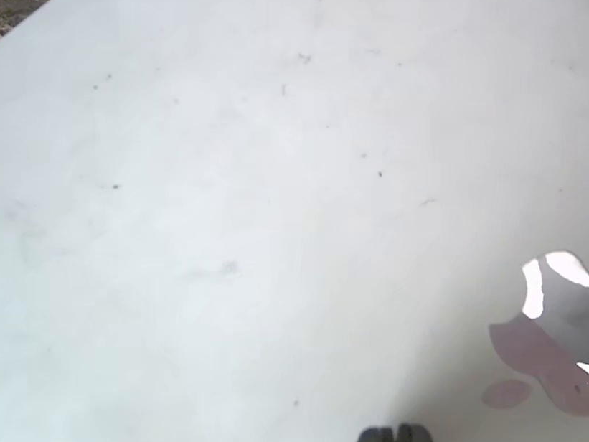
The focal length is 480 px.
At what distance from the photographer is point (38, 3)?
0.280 metres

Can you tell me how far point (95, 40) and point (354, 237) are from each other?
0.284ft

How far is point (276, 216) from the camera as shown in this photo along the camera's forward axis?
119 mm

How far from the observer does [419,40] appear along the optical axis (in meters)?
0.124

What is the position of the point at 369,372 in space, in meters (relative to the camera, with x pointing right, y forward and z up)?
(0.017, 0.108, -0.030)

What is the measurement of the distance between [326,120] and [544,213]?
0.058m

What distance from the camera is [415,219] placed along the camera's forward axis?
113mm

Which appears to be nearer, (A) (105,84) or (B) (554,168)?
(B) (554,168)

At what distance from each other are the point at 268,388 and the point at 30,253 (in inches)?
2.49

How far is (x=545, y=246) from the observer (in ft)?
0.349

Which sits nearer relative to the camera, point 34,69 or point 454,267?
point 454,267

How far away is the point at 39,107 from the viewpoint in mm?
136

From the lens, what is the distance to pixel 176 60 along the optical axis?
0.436 ft

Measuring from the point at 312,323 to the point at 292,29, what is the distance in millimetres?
72

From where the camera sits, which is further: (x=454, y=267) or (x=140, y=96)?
(x=140, y=96)

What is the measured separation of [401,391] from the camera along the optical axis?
106mm

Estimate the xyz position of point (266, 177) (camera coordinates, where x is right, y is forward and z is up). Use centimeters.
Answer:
(-0.6, 12.1, 1.0)

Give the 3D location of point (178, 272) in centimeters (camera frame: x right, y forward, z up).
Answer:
(-2.5, 12.0, -1.0)

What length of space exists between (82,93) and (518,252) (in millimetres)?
116

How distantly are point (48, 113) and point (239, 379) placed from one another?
8.0 centimetres

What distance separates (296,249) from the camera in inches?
4.57
